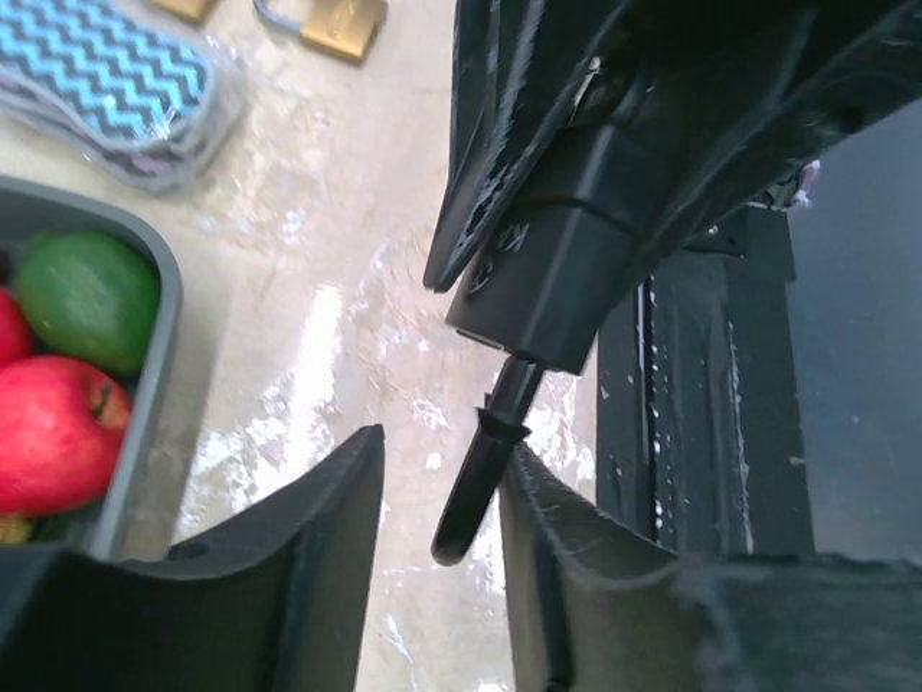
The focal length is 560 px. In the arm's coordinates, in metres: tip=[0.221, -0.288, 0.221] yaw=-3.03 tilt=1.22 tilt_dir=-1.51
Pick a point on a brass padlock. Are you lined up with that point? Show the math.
Brass padlock: at (340, 28)
Where the gripper would land if lowered straight down: (409, 515)
Gap right in the picture ≈ -0.067 m
Gap up in the picture ≈ 0.368 m
Picture right, in the arm's axes = (cos(yaw), sin(yaw)) = (cos(-3.03), sin(-3.03)) = (-0.994, -0.111)
Picture up, in the arm's axes = (-sin(yaw), cos(yaw)) = (0.111, -0.994)
Move = gap right × picture right + gap up × picture up = -0.067 × (-0.994, -0.111) + 0.368 × (0.111, -0.994) = (0.107, -0.358) m
Target = tip + move = (0.221, -0.288) + (0.107, -0.358) = (0.328, -0.646) m
Length of the move = √(0.107² + (-0.358)²) = 0.374 m
Lined up (within 0.02 m)? 0.374 ≥ 0.02, so no
